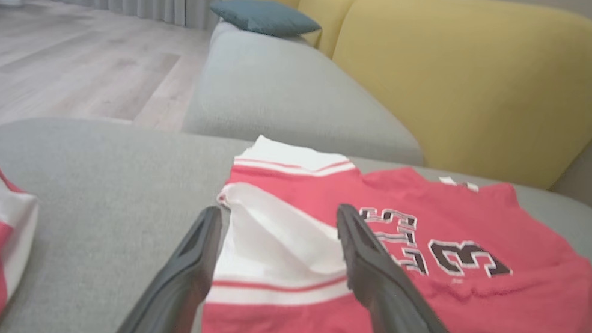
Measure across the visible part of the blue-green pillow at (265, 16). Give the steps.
Real size ≈ 64.2 cm
Edge pixels: (210, 5), (320, 27)
Size in pixels = √((320 − 210)² + (27 − 5)²) = 112 px
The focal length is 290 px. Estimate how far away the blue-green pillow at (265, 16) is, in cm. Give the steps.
Distance from the camera = focal length × real size ÷ size in pixels = 290 × 64.2 ÷ 112 = 166.2 cm
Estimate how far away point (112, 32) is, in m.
2.31
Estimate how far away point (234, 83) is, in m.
0.70
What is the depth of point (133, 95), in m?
1.39
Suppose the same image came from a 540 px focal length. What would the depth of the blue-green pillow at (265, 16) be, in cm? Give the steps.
Distance from the camera = focal length × real size ÷ size in pixels = 540 × 64.2 ÷ 112 = 309.5 cm
